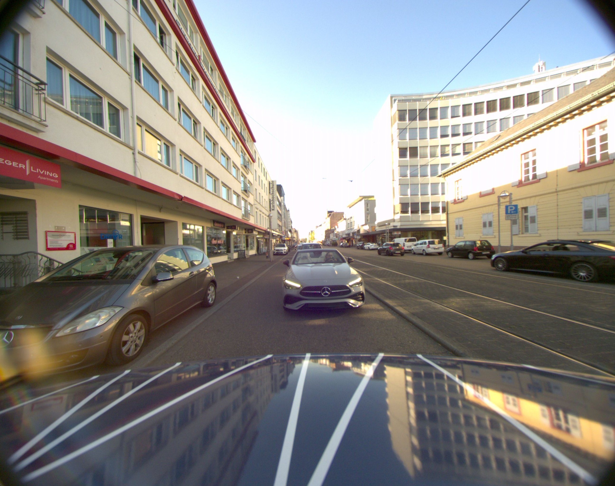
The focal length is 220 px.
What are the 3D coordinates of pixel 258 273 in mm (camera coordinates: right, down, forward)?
(-2929, 1628, 12657)

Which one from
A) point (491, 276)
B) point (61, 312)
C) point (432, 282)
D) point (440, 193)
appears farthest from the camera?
point (440, 193)

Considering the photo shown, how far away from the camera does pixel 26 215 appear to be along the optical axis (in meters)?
5.17

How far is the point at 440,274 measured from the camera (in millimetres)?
9901

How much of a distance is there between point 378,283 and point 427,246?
53.4 feet

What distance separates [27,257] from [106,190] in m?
2.37

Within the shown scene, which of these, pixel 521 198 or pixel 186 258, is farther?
pixel 521 198

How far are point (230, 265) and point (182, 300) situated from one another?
1336 cm

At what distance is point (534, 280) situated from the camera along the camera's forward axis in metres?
8.33

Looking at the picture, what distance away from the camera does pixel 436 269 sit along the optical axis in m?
11.6

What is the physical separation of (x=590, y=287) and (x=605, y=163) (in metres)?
10.4

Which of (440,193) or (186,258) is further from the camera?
(440,193)

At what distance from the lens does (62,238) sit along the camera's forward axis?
19.0 feet

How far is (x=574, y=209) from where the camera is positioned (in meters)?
13.1

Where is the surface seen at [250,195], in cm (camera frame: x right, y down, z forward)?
(-735, -623, 2720)

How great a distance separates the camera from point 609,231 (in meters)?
11.6

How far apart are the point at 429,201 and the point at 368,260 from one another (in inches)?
1062

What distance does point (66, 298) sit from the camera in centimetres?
286

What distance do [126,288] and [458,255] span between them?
2082cm

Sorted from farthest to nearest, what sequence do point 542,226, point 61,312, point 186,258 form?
point 542,226
point 186,258
point 61,312

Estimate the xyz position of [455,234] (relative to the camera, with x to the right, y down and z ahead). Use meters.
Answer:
(15.96, -1.19, 23.48)

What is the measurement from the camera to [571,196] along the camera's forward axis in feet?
43.6

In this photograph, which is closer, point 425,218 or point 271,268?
point 271,268
